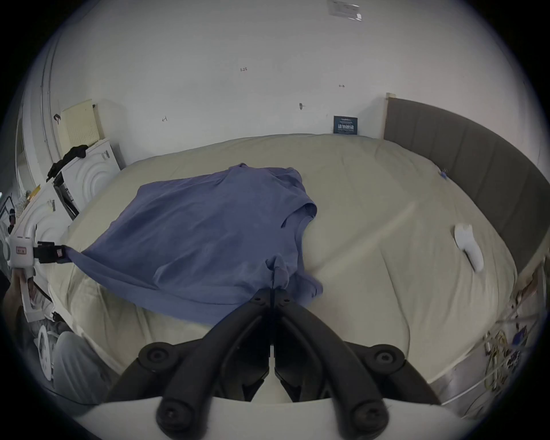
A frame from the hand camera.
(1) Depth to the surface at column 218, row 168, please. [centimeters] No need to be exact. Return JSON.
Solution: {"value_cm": 56}
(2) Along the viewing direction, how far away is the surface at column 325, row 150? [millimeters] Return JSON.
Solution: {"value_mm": 628}
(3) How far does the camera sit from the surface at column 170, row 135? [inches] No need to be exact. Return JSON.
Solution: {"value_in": 38}
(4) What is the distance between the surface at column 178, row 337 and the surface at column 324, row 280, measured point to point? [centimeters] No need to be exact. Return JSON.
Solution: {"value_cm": 23}
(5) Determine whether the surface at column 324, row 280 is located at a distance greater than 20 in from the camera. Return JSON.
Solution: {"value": false}
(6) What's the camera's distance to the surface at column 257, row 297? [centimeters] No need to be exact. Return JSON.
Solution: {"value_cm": 10}
